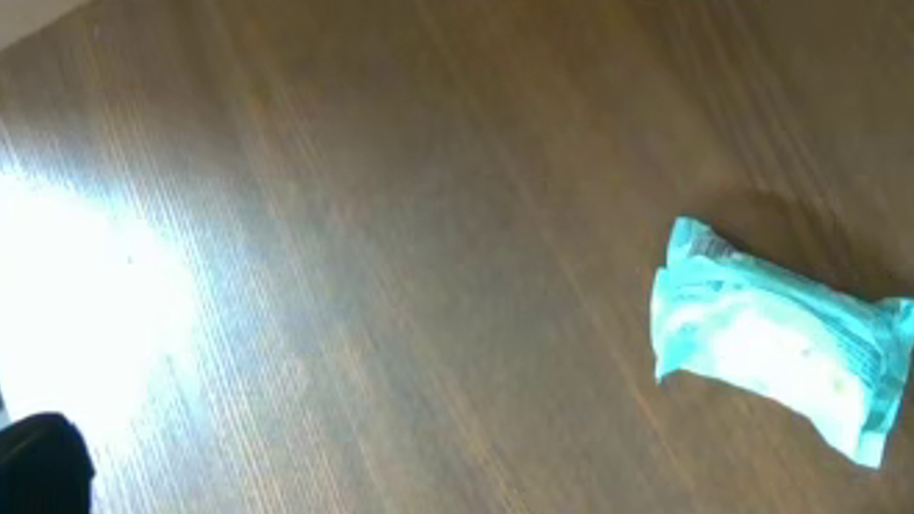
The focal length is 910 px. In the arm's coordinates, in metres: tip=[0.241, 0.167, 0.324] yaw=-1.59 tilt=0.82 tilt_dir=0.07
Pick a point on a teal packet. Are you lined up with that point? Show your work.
Teal packet: at (762, 332)
Where the gripper would land, going straight down: (662, 478)
Gap right in the image ≈ 0.046 m
Gap up in the image ≈ 0.060 m
Image right, in the arm's axes = (cos(yaw), sin(yaw)) = (cos(-1.59), sin(-1.59)) = (-0.019, -1.000)
Image up, in the arm's axes = (-sin(yaw), cos(yaw)) = (1.000, -0.019)
Move = gap right × image right + gap up × image up = 0.046 × (-0.019, -1.000) + 0.060 × (1.000, -0.019) = (0.059, -0.047) m
Target = tip + move = (0.241, 0.167) + (0.059, -0.047) = (0.300, 0.120) m
Distance to move = √(0.059² + (-0.047)²) = 0.075 m
Lined up (within 0.02 m)? 0.075 ≥ 0.02, so no
